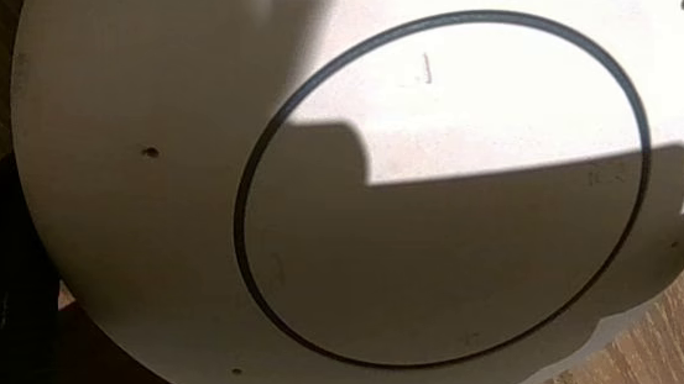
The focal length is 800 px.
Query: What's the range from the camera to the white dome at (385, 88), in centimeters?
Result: 7.7 centimeters
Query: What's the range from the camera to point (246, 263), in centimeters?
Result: 8.6 centimeters
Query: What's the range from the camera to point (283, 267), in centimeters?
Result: 8.6 centimeters
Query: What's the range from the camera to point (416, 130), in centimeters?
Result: 8.0 centimeters
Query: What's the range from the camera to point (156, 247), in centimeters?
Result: 8.5 centimeters
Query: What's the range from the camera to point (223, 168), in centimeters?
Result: 7.9 centimeters
